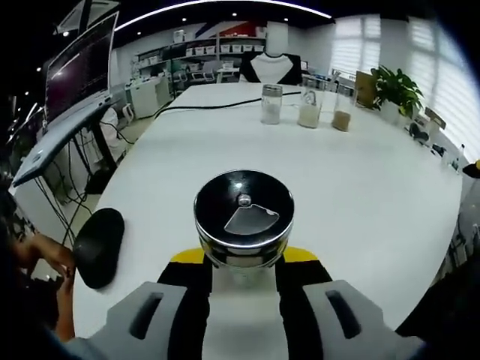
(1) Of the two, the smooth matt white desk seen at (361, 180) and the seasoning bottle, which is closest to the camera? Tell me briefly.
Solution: Should be the seasoning bottle.
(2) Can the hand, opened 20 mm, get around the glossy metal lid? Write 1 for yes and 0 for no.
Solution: 0
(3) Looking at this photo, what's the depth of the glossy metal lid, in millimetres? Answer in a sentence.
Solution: I'd say 70 mm.
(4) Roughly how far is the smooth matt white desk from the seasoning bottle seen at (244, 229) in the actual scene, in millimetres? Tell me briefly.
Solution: Somewhere around 238 mm.
